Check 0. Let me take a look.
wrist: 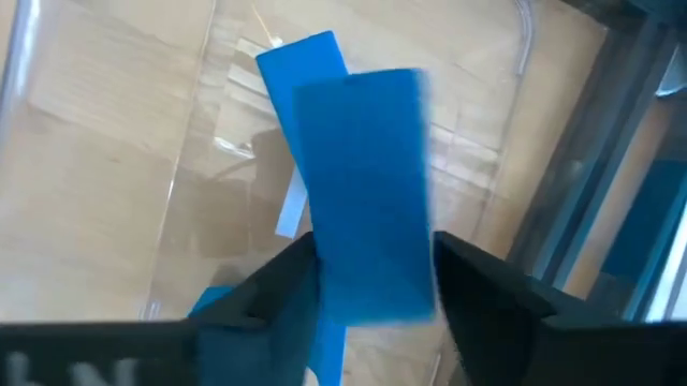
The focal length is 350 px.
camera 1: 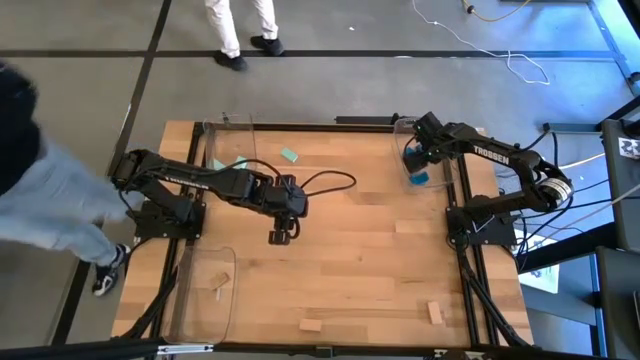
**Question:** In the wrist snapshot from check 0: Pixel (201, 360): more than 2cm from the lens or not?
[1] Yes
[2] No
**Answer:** 1

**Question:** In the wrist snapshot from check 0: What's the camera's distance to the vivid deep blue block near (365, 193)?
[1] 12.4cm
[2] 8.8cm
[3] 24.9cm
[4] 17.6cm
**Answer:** 2

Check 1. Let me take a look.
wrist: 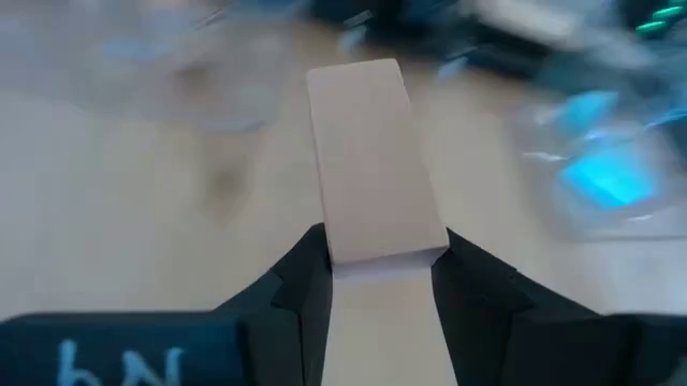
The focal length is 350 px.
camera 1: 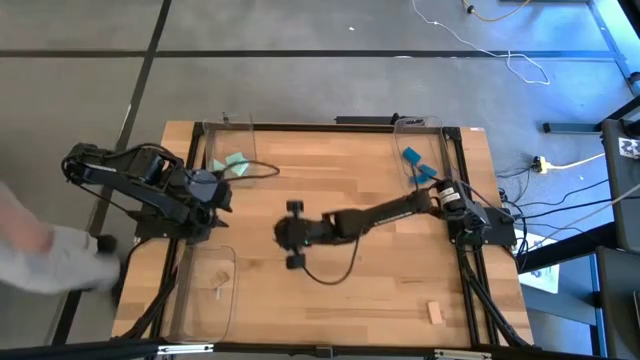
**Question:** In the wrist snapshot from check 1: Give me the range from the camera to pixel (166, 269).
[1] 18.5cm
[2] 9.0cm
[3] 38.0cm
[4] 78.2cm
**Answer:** 1

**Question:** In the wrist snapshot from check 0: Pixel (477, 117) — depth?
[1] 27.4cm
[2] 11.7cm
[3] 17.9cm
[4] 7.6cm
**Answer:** 3

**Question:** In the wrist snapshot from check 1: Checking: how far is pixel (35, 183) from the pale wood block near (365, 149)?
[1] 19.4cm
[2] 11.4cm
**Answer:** 1

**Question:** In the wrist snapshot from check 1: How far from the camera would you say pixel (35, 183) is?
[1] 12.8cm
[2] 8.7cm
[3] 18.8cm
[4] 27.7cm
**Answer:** 3

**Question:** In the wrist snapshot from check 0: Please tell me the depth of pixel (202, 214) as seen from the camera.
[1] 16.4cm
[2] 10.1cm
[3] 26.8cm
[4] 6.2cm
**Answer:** 1

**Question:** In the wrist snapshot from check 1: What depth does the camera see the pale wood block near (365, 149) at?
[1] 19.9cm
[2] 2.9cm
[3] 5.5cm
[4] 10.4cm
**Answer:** 4

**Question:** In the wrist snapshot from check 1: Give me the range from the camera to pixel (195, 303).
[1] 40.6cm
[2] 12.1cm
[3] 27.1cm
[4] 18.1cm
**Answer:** 4

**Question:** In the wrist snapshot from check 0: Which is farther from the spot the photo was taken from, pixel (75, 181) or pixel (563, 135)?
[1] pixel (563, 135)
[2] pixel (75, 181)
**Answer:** 1

